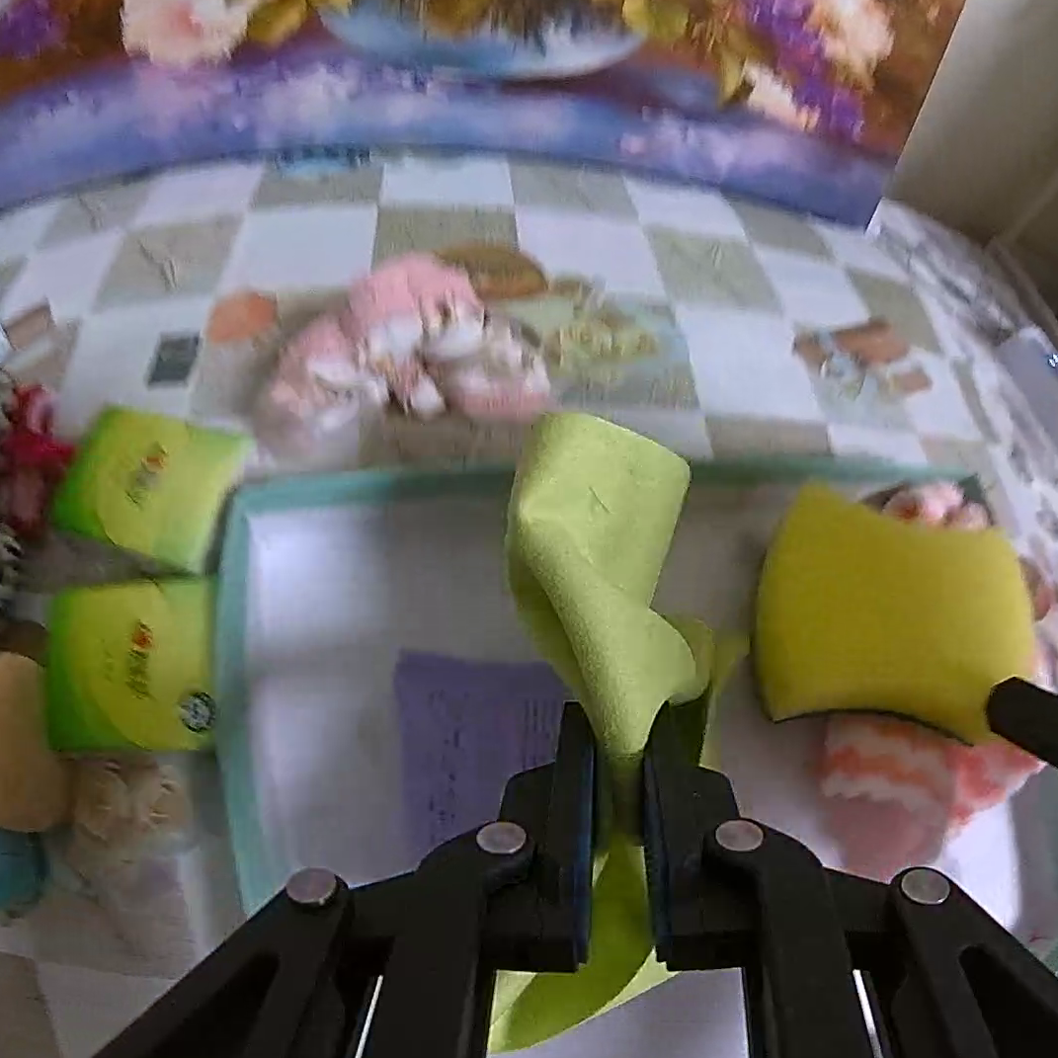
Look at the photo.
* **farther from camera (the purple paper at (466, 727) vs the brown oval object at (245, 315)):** brown oval object
